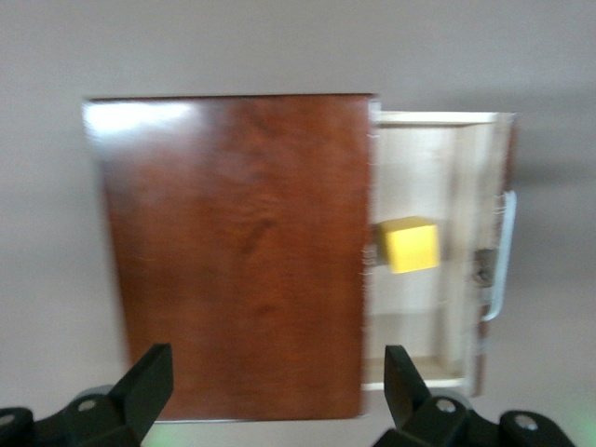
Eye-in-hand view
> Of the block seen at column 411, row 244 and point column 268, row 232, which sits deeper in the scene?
block seen at column 411, row 244
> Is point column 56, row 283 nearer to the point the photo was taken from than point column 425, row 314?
No
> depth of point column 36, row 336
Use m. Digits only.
0.605
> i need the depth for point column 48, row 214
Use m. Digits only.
0.555
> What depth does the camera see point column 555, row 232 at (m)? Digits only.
0.569
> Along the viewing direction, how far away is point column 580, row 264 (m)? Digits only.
0.583
